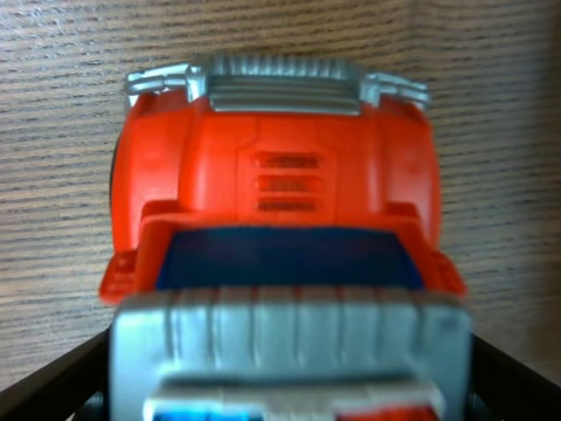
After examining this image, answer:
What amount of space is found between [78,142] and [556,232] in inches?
5.49

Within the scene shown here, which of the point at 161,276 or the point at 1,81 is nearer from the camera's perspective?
the point at 161,276

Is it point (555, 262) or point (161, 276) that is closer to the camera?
point (161, 276)

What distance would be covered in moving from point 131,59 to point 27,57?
0.076 ft

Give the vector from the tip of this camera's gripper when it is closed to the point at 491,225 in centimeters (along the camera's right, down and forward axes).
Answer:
(6.2, -2.9, 1.7)

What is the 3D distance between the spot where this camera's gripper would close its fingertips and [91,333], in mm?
66

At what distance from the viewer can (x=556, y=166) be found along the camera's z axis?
0.345ft

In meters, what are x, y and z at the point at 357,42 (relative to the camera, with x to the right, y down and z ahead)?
(0.018, -0.040, 0.089)

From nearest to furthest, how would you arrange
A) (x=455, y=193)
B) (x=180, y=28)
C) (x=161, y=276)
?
(x=161, y=276) < (x=180, y=28) < (x=455, y=193)

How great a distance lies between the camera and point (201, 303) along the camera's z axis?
0.039 metres

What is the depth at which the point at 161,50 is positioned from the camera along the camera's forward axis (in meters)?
0.087

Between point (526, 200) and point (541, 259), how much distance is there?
0.024m

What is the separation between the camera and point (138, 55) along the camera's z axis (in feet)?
0.288

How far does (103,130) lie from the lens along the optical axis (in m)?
0.095

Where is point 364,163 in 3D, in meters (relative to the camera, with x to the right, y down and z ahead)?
(0.012, -0.007, 0.054)

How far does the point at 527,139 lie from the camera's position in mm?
101

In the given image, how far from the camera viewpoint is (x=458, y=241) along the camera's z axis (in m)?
0.114

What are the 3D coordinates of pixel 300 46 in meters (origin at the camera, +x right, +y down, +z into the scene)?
(0.005, -0.038, 0.089)

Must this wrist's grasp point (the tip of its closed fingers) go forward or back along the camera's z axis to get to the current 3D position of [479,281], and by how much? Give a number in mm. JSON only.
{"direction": "forward", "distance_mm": 26}

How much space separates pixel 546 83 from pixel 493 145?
1.9 cm

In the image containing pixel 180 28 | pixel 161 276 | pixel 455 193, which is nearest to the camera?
pixel 161 276

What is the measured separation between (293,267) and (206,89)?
0.031 meters

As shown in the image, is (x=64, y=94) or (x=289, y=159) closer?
(x=289, y=159)

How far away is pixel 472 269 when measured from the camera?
0.390 feet

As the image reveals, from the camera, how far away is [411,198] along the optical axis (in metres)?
0.058

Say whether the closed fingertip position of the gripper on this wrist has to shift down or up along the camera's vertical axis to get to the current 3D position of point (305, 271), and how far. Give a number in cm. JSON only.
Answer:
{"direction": "up", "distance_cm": 2.6}

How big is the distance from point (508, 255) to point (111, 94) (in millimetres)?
123
